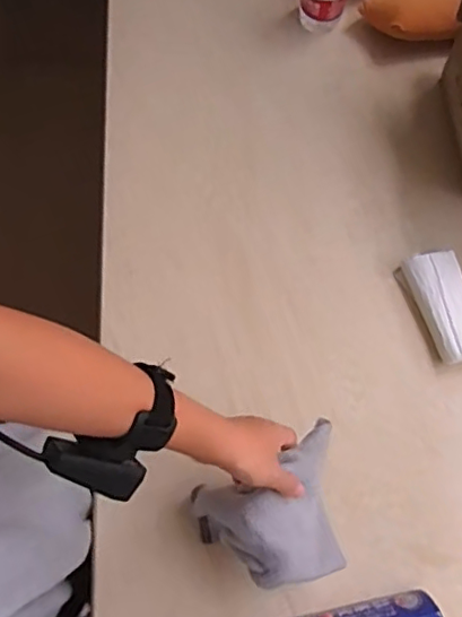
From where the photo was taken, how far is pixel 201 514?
65.7 centimetres

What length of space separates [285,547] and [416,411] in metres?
0.228

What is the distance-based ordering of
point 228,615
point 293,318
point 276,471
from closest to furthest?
1. point 276,471
2. point 228,615
3. point 293,318

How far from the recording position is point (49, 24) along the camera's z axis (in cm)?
206.2

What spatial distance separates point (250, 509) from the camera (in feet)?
1.901

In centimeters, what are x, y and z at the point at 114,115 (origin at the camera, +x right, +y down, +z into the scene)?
(-14.8, -24.7, 79.4)

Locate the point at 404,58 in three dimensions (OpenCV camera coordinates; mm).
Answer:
(241, -347, 839)

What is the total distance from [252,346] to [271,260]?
0.353ft

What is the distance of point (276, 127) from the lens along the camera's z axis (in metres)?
0.813

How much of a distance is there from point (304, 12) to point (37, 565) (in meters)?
0.741

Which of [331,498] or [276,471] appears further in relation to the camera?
[331,498]

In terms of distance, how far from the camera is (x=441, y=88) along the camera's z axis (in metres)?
0.821

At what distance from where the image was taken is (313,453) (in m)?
0.597

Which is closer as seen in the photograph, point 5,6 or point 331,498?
point 331,498

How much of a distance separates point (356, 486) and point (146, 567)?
0.764ft

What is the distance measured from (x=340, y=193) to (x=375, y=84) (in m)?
0.177

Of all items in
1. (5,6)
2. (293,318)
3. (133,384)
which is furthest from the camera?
(5,6)

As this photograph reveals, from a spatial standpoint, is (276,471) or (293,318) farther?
(293,318)

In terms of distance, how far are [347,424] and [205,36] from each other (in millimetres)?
548

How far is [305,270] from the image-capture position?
754 millimetres

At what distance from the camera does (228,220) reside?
771 mm

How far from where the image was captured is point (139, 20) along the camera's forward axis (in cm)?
84.6

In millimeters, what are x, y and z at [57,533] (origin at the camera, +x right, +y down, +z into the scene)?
(-160, 207, 611)
